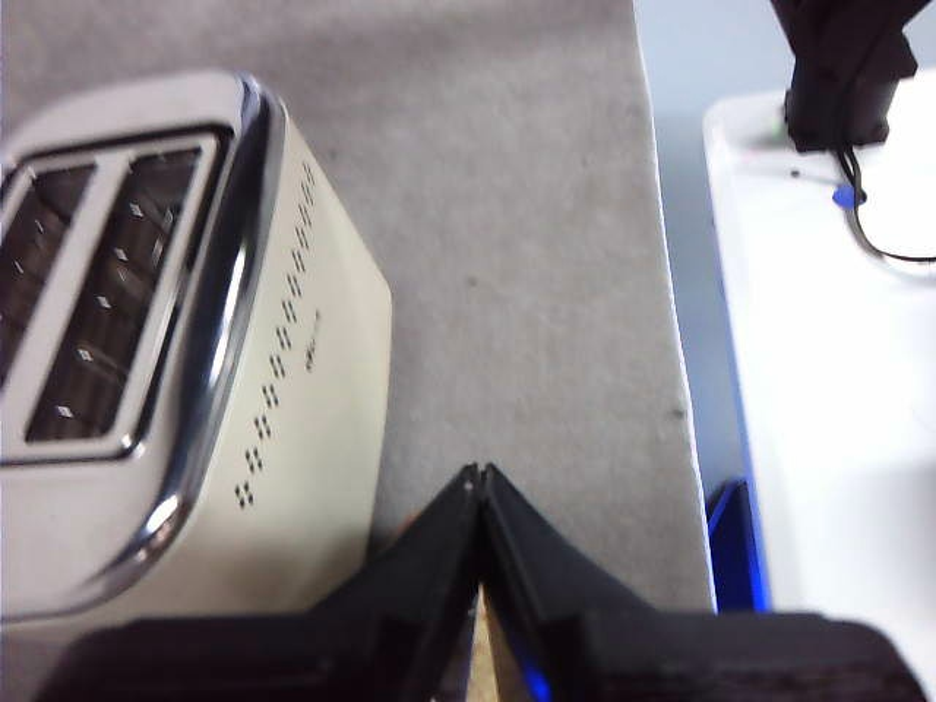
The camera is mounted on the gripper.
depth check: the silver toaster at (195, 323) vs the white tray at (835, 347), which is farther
The white tray.

